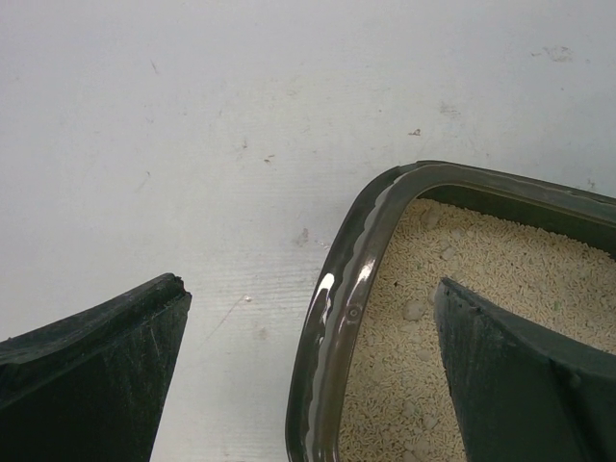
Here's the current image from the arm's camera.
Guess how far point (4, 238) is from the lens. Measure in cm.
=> 40.2 centimetres
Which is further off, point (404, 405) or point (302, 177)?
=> point (302, 177)
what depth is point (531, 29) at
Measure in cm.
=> 39.7 centimetres
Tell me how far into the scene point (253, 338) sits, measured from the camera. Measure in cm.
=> 35.5 centimetres
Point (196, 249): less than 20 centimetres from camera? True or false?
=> false
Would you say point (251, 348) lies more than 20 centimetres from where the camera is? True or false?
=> true
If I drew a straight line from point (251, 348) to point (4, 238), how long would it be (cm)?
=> 26.4 centimetres
